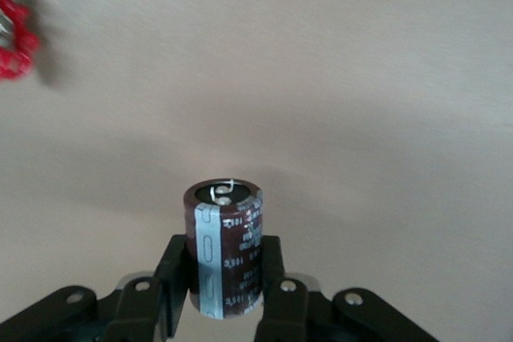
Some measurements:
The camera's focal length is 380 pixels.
is the electrolytic capacitor thinner than 12 mm across
[A] No
[B] Yes

A

How long is the electrolytic capacitor from one end to the other?
[A] 117 mm
[B] 255 mm
[C] 53 mm

C

Depth of the electrolytic capacitor from the viewer?
[A] 137 mm
[B] 63 mm
[C] 28 mm
[D] 13 mm

A

